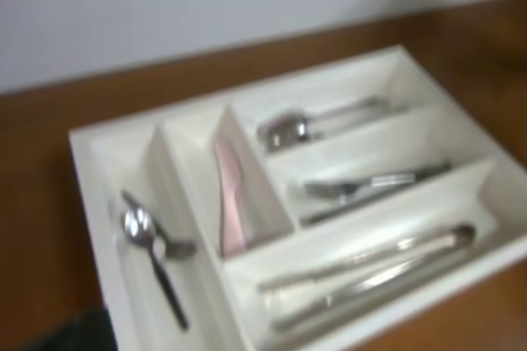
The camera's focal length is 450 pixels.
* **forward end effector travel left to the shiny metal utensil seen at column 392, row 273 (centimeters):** 28.9
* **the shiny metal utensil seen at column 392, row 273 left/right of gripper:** right
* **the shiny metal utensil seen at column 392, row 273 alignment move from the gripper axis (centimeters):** 6.2 right, then 22.2 down
